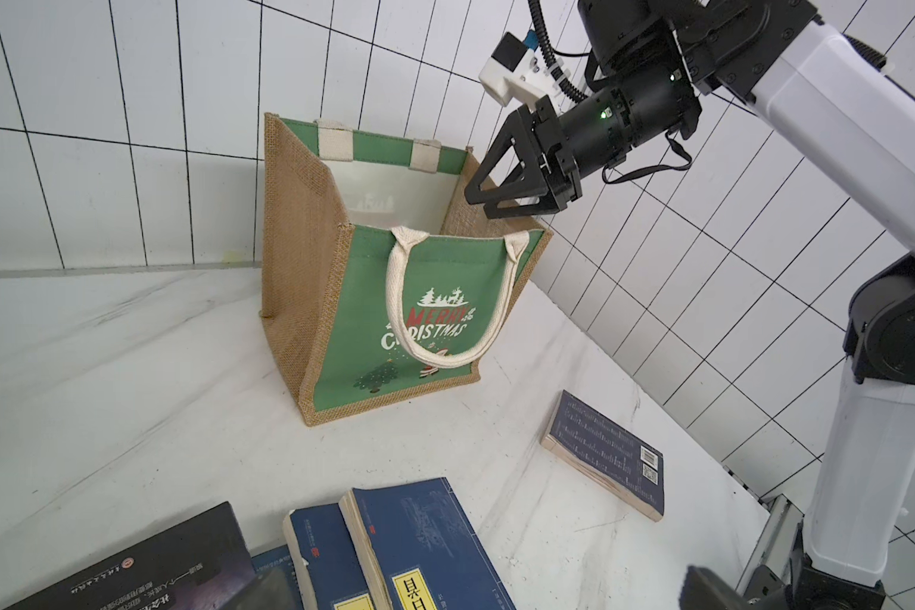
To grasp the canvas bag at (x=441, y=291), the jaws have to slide left.
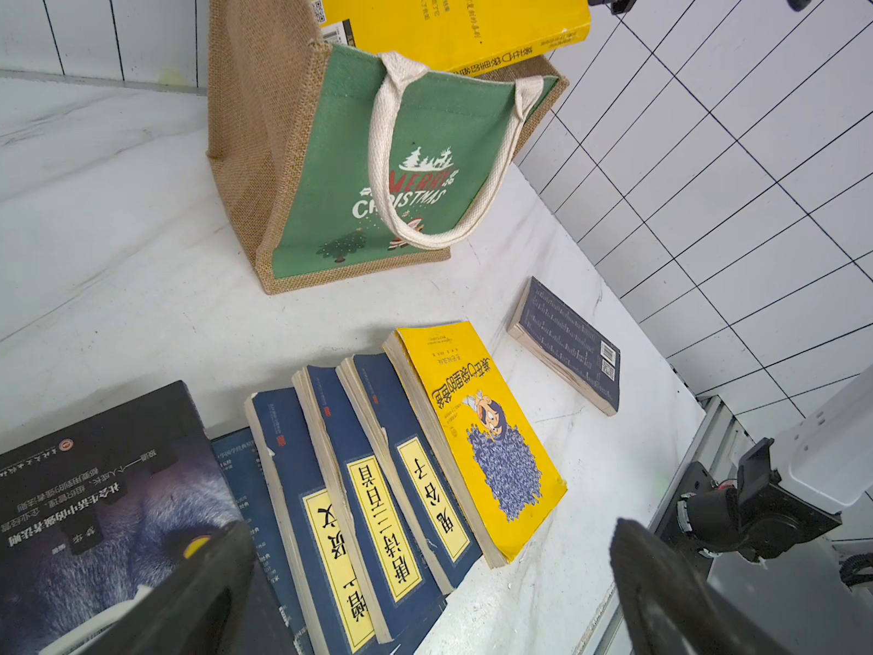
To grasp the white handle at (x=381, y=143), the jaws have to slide left.
